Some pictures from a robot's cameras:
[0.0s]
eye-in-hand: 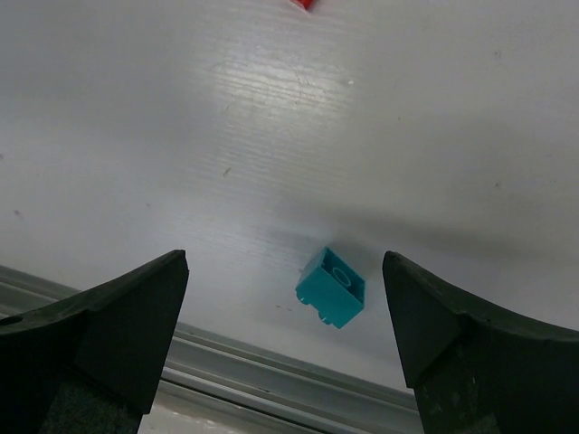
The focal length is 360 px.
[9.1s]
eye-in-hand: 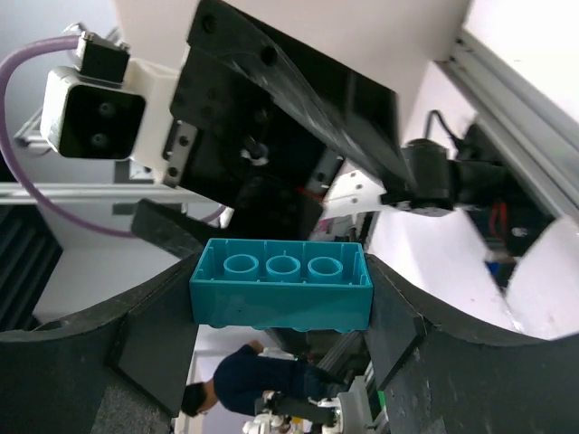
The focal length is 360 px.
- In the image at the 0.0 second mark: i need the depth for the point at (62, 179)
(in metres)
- Judging by eye, the point at (62, 179) is 0.229 m from the camera.
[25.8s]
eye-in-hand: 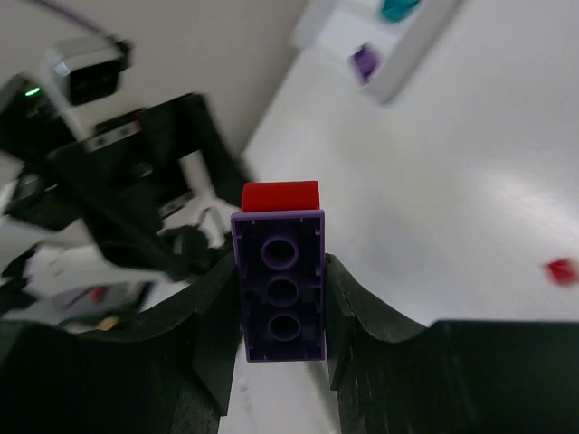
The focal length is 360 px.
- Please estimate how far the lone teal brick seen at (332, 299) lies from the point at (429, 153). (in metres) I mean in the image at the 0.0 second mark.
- The straight-line distance between the lone teal brick seen at (332, 299) and the point at (429, 153) is 0.090 m.
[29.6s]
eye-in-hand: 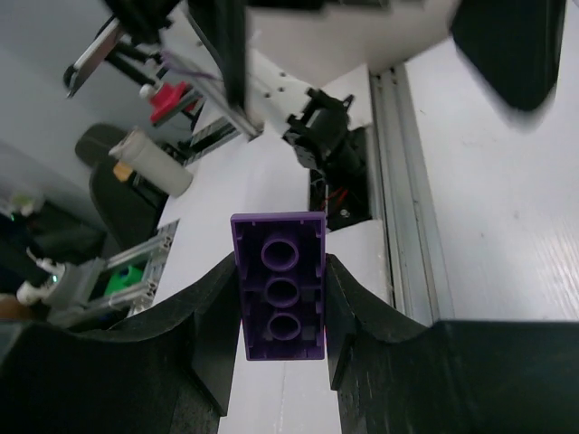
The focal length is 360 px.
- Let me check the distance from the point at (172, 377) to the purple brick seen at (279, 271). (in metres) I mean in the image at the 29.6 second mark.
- Going straight from the point at (172, 377) to the purple brick seen at (279, 271) covers 0.066 m.
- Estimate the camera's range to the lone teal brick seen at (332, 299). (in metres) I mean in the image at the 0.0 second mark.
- Seen from the camera, the lone teal brick seen at (332, 299) lies at a depth of 0.178 m.
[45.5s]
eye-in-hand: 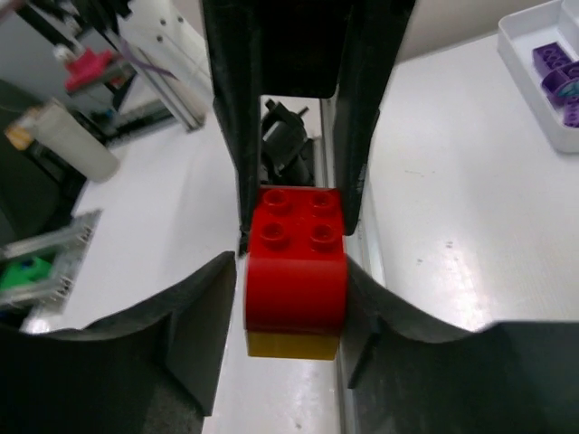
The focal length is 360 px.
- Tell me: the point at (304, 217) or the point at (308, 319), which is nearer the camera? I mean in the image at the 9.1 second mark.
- Comparing how far the point at (304, 217) and the point at (308, 319) are from the camera, the nearer is the point at (308, 319).
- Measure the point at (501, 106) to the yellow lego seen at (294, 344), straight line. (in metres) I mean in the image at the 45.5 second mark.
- The vector from the point at (501, 106) to the yellow lego seen at (294, 344) has a length of 0.534 m.
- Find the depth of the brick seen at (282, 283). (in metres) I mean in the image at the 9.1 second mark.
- The distance from the camera to the brick seen at (282, 283) comes out to 0.120 m.
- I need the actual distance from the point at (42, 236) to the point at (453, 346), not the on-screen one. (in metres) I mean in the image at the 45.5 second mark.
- As the crow flies, the point at (42, 236) to the point at (453, 346) is 0.914 m.
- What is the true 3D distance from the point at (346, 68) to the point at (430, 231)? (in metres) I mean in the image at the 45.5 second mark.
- A string stretched from the point at (346, 68) to the point at (430, 231) would measure 0.355 m.
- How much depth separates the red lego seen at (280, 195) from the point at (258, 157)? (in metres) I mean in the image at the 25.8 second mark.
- From the camera, the point at (258, 157) is more distant than the red lego seen at (280, 195) by 0.578 m.
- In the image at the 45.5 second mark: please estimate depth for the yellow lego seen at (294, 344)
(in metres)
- The distance between the lens and the yellow lego seen at (294, 344) is 0.120 m.
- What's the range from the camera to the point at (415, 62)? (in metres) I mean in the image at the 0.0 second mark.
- The z-distance from the camera to the point at (415, 62) is 0.173 m.
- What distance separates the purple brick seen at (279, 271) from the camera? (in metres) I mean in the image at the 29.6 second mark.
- From where the picture was taken, the purple brick seen at (279, 271) is about 0.127 m away.
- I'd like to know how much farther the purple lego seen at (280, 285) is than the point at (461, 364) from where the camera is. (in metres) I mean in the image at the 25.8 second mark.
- The difference in camera distance, the purple lego seen at (280, 285) minus the point at (461, 364), is 0.100 m.
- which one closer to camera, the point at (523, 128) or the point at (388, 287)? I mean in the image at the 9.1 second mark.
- Of the point at (523, 128) and the point at (388, 287), the lower depth value goes to the point at (388, 287).
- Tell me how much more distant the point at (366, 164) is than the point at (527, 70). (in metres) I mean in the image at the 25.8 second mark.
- The depth of the point at (366, 164) exceeds that of the point at (527, 70) by 0.134 m.
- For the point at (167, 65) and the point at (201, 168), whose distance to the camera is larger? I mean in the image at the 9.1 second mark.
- Measured from the camera, the farther of the point at (167, 65) and the point at (201, 168) is the point at (167, 65).
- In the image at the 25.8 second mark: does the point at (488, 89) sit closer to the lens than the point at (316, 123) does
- yep
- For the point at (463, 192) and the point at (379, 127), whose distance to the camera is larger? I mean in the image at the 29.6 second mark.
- Between the point at (463, 192) and the point at (379, 127), the one lying at greater depth is the point at (379, 127).
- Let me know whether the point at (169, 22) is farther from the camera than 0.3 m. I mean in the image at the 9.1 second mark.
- yep
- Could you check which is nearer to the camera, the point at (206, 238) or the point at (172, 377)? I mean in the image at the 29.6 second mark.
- Out of the point at (206, 238) and the point at (172, 377), closest to the camera is the point at (172, 377).
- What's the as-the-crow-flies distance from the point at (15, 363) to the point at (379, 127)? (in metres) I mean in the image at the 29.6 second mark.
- The distance separating the point at (15, 363) and the point at (379, 127) is roughly 0.622 m.
